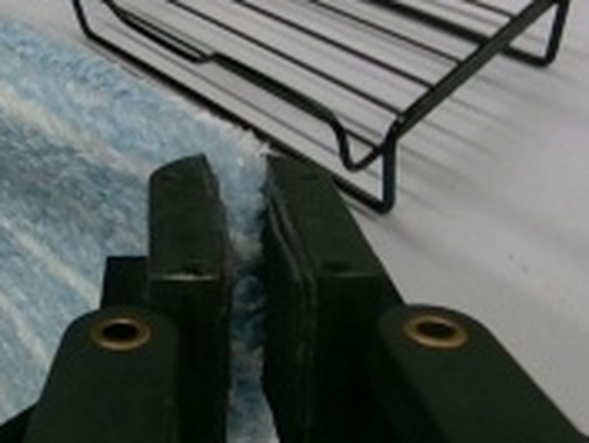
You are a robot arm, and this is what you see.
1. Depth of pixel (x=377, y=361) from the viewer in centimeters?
7.3 cm
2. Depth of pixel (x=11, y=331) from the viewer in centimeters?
13.6 cm
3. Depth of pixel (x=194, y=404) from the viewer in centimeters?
7.9 cm
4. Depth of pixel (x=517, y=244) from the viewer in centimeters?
26.1 cm
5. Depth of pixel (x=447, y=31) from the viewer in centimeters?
34.3 cm
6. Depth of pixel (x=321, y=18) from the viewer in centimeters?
36.0 cm
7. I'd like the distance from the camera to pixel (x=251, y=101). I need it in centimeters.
32.2 cm
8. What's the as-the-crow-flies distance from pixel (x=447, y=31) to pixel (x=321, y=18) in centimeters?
6.0 cm
